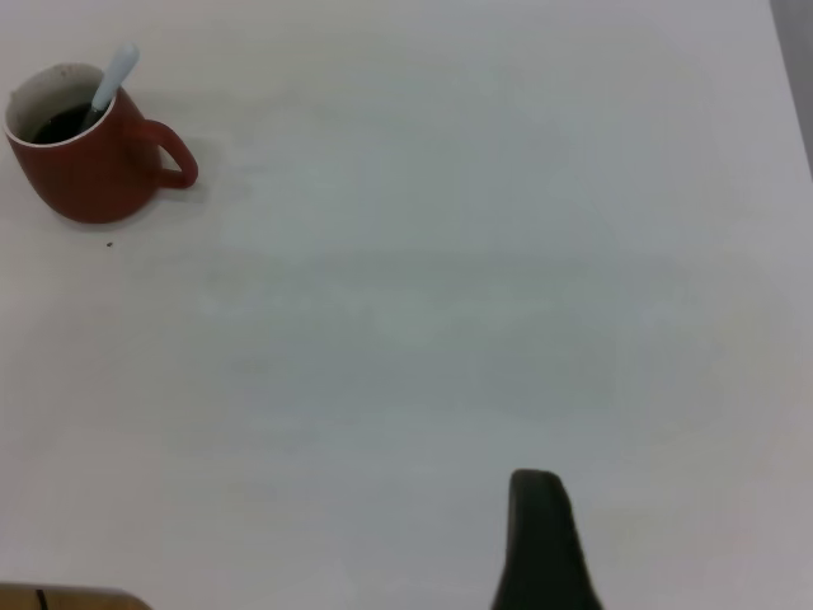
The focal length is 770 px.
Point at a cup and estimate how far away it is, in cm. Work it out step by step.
Pixel: (89, 159)
Edges: (41, 198), (135, 104)
Size in the image = sqrt((135 - 41)**2 + (198 - 104)**2) = 133 px
Actual size ~ 9.4 cm
Distance = focal length * actual size / size in the image = 770 * 9.4 / 133 = 54.4 cm
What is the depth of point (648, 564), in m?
0.449
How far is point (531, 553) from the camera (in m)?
0.098
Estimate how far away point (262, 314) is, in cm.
53.5
